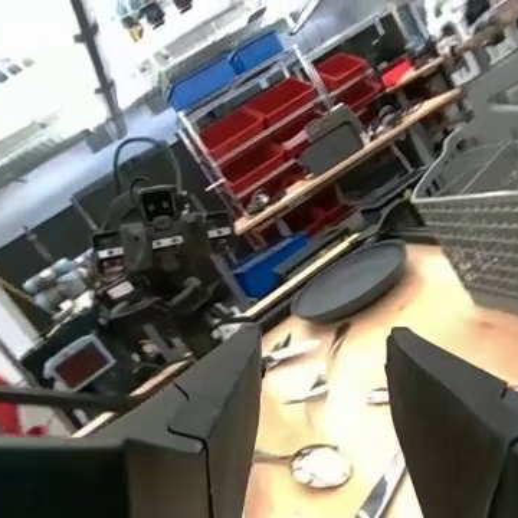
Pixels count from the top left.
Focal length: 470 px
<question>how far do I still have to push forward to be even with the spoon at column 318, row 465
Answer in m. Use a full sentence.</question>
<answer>Projected onto the approach axis, the distance from the fingertips to the spoon at column 318, row 465 comes to 0.21 metres.</answer>
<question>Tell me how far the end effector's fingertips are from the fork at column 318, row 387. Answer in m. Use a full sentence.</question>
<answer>The gap from the gripper tips to the fork at column 318, row 387 is around 0.42 metres.</answer>
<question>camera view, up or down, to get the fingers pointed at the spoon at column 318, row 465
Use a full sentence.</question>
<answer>From the wrist cam's viewpoint, getting the tool on the spoon at column 318, row 465 means going down.</answer>
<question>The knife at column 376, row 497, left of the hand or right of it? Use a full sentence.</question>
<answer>The side of the gripper that the knife at column 376, row 497 is on is the right.</answer>
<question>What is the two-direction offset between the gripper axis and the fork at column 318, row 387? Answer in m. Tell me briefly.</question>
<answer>Move 0.03 metres to the right and 0.25 metres down.</answer>
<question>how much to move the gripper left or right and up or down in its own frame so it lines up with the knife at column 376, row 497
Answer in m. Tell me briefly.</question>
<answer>It's 0.06 metres to the right and 0.22 metres down.</answer>
